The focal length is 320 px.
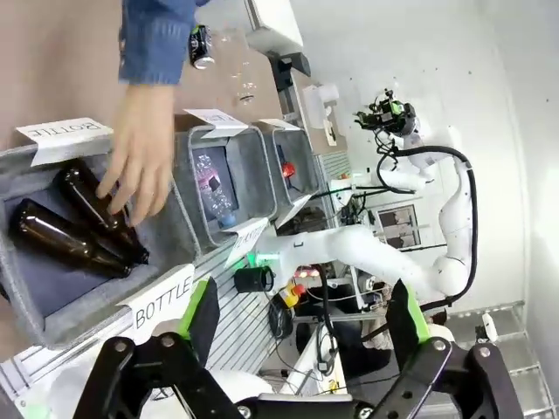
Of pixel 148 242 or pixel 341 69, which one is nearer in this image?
pixel 148 242

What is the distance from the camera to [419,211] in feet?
10.427

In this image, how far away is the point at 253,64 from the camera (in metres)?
1.019

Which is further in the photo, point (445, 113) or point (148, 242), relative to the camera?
point (445, 113)

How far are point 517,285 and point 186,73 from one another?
3.985m

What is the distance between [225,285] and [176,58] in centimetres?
72.3

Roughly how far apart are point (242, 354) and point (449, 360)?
0.940m

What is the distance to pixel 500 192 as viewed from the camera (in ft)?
9.447

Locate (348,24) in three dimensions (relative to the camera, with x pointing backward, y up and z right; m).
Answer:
(-3.084, 2.139, 0.779)

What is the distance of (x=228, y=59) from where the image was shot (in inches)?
34.37

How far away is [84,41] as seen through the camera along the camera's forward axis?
0.425 meters

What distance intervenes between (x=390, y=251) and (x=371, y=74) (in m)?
2.871

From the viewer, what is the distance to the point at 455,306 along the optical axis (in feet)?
10.974

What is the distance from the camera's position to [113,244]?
0.417 m

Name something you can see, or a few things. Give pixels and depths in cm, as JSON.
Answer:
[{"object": "BOTTLE basket", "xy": [60, 311], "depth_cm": 33.7}]

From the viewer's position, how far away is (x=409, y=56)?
2948mm

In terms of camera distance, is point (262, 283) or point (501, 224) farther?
point (501, 224)

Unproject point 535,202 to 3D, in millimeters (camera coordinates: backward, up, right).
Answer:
(-2534, 116, 2665)
